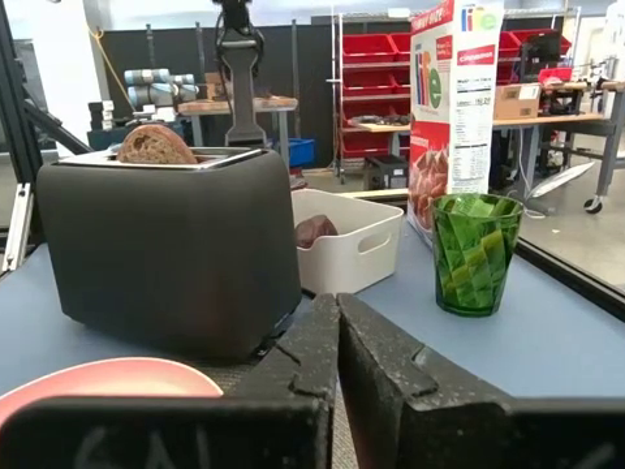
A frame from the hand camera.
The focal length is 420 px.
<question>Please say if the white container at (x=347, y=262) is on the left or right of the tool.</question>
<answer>right</answer>
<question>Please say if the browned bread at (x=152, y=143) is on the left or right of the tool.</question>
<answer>left</answer>
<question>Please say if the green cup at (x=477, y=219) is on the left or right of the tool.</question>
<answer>right</answer>
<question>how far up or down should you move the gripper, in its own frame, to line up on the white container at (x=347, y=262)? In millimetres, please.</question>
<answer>133 mm down</answer>
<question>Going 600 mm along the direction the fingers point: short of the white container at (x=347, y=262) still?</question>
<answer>no</answer>
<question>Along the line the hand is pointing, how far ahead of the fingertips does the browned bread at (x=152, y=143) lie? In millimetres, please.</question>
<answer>264 mm</answer>
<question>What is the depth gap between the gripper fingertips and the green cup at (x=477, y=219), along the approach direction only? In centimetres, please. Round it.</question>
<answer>27 cm</answer>
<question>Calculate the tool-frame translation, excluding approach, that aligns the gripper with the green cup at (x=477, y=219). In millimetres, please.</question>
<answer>161 mm right, 66 mm down</answer>
